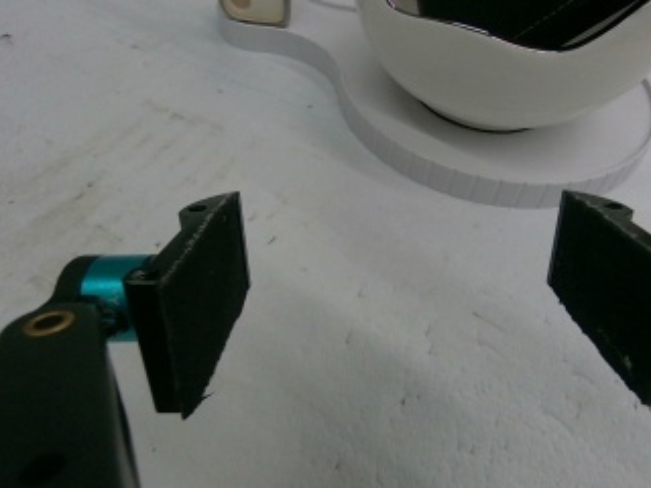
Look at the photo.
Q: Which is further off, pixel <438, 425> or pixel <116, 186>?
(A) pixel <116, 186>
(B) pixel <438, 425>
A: A
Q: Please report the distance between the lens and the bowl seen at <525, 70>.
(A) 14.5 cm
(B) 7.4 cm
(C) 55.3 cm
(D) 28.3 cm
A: A
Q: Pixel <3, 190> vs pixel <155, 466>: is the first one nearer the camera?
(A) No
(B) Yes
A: A
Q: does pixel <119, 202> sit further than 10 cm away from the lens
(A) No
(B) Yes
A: B
